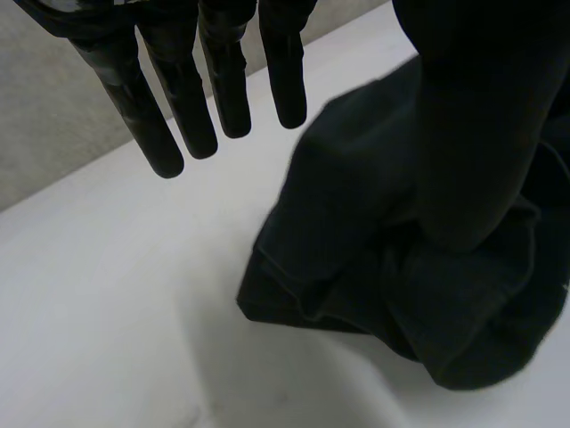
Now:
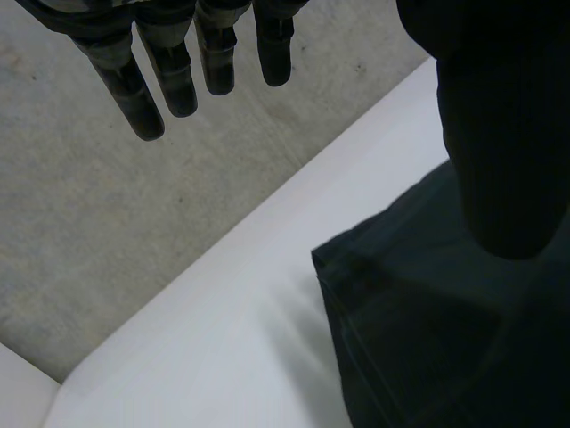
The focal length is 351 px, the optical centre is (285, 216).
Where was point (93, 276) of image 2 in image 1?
[20, 130]
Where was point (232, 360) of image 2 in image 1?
[174, 210]
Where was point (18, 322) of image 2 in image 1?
out of view
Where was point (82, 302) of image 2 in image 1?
[4, 154]
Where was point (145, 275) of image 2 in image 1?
[78, 141]
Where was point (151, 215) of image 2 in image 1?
[94, 81]
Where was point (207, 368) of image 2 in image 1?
[149, 215]
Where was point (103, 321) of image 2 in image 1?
[27, 178]
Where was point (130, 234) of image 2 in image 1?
[67, 96]
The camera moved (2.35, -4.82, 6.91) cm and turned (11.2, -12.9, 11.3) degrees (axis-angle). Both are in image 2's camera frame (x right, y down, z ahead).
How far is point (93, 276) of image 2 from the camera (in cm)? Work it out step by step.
Match in image 1: (20, 130)
Lens distortion: small
Without the rotation = (20, 130) rotated by (-11.2, 12.9, -11.3) degrees = (126, 245)
Parallax in x = 126 − 93 = 33 px
Pixels from centre = 126 − 285 = -159 px
Depth = (focal length × move right − pixels from centre × move ahead) ÷ parallax = (351 × 2.35 − (-159) × 6.91) ÷ 33 = (824.85 − (-1098.69)) ÷ 33 = 1923.54 ÷ 33 = 58.3 cm
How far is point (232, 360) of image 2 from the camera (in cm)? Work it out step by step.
Match in image 1: (174, 210)
Lens distortion: small
Without the rotation = (174, 210) rotated by (-11.2, 12.9, -11.3) degrees = (262, 292)
Parallax in y = 292 − 360 = -68 px
Pixels from centre = 292 − 216 = 76 px
Depth = (focal length × move down − pixels from centre × move ahead) ÷ parallax = (351 × (-4.82) − 76 × 6.91) ÷ (-68) = (-1691.82 − 525.16) ÷ (-68) = -2216.98 ÷ (-68) = 32.6 cm
